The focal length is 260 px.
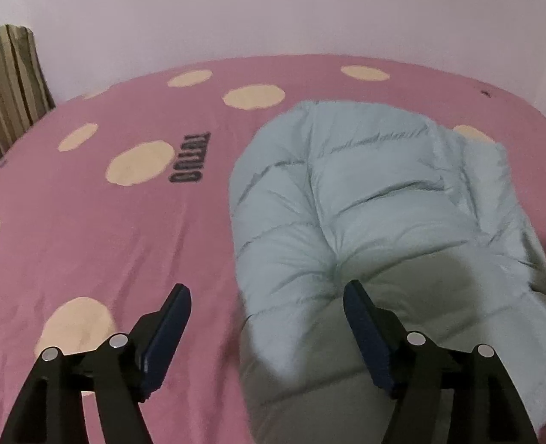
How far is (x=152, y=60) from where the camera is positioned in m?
0.614

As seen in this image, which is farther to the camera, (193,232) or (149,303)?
(193,232)

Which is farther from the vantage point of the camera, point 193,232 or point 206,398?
point 193,232

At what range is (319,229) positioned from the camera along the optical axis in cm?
15.5

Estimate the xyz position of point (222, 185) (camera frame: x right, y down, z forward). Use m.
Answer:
(-0.054, -0.039, 0.279)

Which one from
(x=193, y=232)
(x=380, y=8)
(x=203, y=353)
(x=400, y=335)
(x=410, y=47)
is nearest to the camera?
(x=400, y=335)

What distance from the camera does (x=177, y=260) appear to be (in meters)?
0.218

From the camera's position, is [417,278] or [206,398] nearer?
[417,278]

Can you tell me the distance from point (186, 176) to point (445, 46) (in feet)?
2.514

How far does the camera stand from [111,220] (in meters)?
0.255

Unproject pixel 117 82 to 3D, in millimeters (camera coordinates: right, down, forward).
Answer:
(-498, -450, 654)

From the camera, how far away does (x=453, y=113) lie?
0.376 meters

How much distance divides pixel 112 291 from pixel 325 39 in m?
0.708

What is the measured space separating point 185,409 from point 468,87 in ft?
2.664

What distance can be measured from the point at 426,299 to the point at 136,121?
49.6 cm

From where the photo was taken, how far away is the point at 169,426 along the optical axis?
126mm

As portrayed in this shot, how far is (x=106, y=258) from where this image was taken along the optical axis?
0.221 meters

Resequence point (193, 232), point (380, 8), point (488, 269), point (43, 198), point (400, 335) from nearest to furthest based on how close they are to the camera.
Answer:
1. point (400, 335)
2. point (488, 269)
3. point (193, 232)
4. point (43, 198)
5. point (380, 8)

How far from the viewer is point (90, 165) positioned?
33.5cm

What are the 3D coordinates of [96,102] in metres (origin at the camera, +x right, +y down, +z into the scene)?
(-0.478, -0.326, 0.546)

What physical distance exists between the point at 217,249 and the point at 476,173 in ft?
0.748

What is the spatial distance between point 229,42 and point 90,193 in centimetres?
54.6

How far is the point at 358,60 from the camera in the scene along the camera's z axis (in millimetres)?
544
